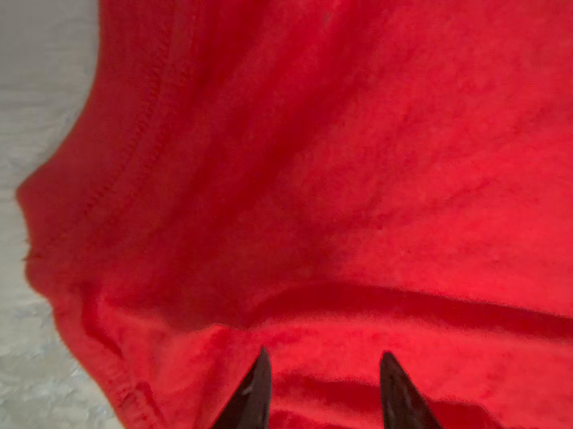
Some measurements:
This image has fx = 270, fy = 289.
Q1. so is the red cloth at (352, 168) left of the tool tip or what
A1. No.

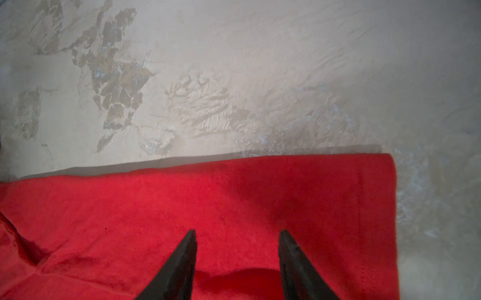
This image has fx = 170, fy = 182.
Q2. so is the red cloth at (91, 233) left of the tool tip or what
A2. Yes.

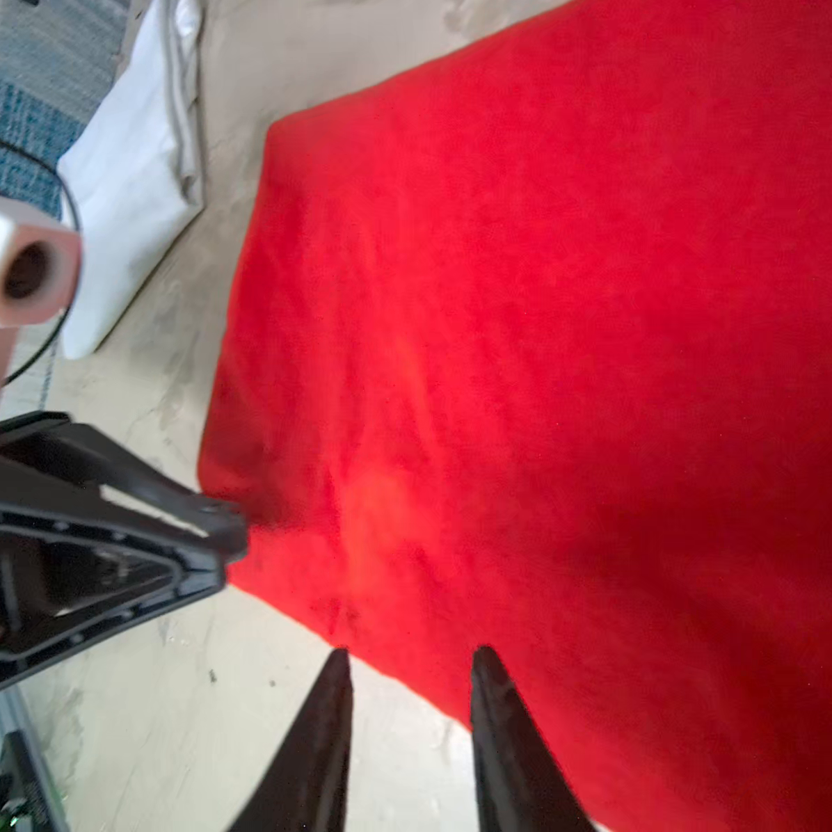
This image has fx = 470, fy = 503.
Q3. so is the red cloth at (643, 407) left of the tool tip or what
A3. No.

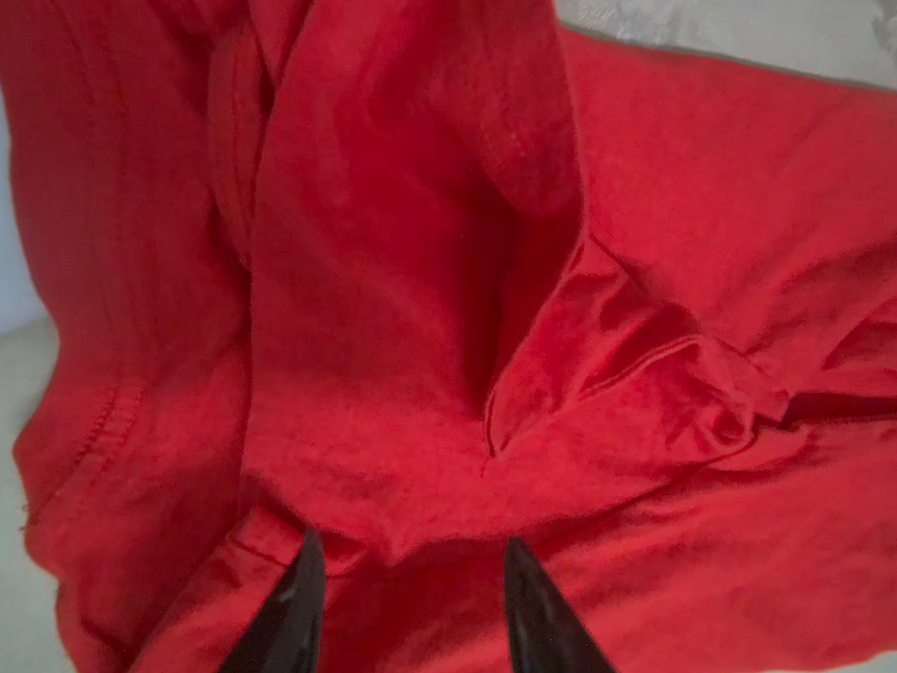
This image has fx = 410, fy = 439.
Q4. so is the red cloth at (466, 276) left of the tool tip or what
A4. No.

